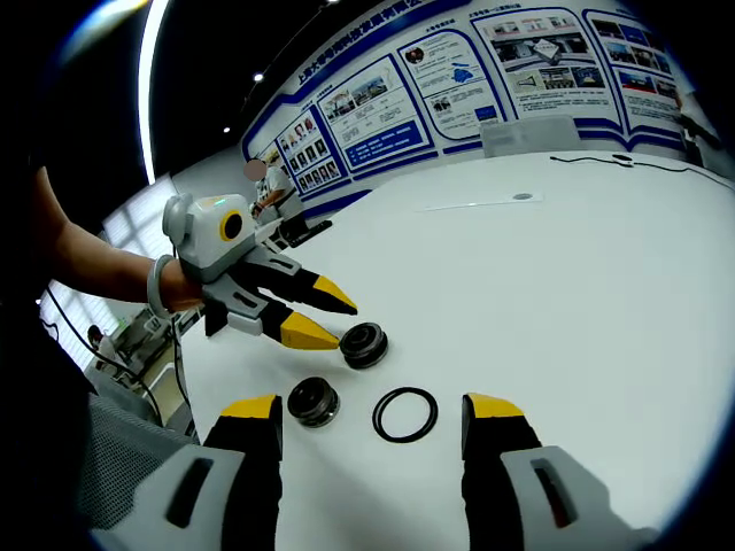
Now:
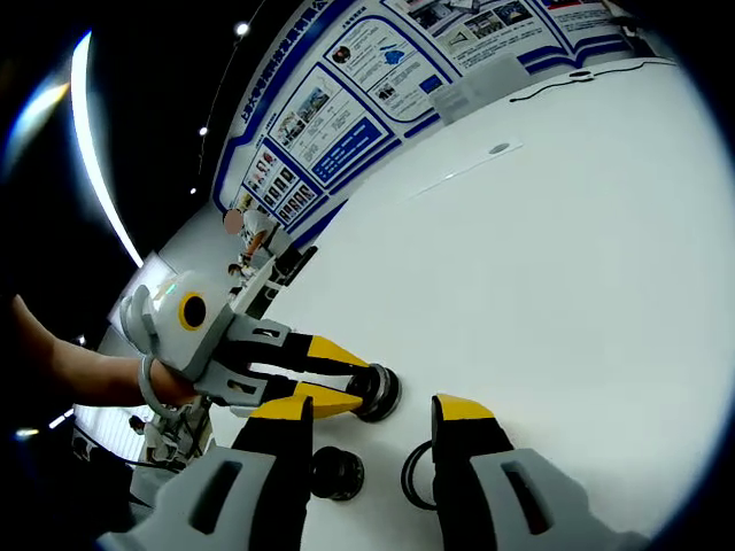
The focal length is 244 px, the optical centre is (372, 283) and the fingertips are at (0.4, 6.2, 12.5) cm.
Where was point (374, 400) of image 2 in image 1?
[365, 349]
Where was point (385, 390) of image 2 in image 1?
[376, 345]
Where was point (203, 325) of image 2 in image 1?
[234, 240]
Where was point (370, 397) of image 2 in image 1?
[360, 345]
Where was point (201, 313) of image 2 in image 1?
[237, 230]
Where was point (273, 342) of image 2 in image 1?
[286, 271]
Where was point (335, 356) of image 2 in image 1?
[335, 294]
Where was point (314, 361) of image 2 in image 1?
[316, 293]
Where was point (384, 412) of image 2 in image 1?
[368, 362]
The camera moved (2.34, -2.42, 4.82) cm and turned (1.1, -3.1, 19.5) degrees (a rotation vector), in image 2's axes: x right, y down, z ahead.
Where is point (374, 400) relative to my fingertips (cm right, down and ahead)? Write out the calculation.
Same point in image 1: (365, 349)
Lens distortion: too large to triangulate
Estimated depth ≈ 14.9 cm
Right of the camera ≈ 0.2 cm
Down from the camera ≈ 7.8 cm
Offset = (right, down, depth) - fingertips = (0.2, 7.8, 14.9) - (0.4, 6.2, 12.5) = (-0.2, 1.6, 2.4) cm
If I closed now, would that point be between the fingertips? no
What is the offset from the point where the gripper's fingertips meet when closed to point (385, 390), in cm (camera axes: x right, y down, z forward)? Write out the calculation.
Same point in image 1: (376, 345)
Lens distortion: too large to triangulate
Estimated depth ≈ 15.1 cm
Right of the camera ≈ 0.9 cm
Down from the camera ≈ 7.1 cm
Offset = (right, down, depth) - fingertips = (0.9, 7.1, 15.1) - (0.4, 6.2, 12.5) = (0.5, 0.9, 2.6) cm
If I closed now, would that point be between the fingertips? no
